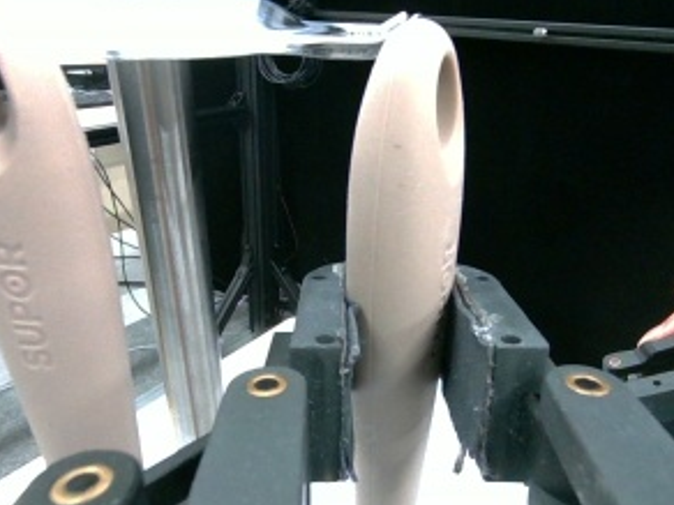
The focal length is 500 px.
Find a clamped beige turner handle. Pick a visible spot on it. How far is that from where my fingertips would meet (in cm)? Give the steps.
Where the fingertips would meet: pixel (397, 303), depth ~ 11.4 cm
Clamped beige turner handle: pixel (398, 224), depth ~ 8.6 cm
Ahead = object depth - fingertip depth = 8.6 - 11.4 = -2.8 cm
Right of the fingertips ~ -0.2 cm
Down from the fingertips ~ -1.5 cm
Straight-line distance = sqrt(ahead**2 + right**2 + down**2) = sqrt((-2.8)**2 + (-0.2)**2 + (-1.5)**2) = 3.2 cm
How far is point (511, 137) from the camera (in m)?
1.073
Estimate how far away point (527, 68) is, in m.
1.008
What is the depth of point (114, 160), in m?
1.561
